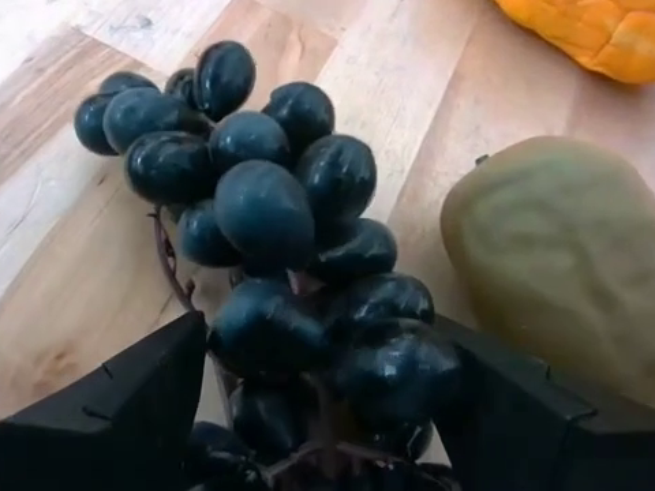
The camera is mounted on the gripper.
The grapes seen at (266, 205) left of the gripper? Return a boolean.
true
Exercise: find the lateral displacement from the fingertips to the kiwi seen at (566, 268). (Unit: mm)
right 56 mm
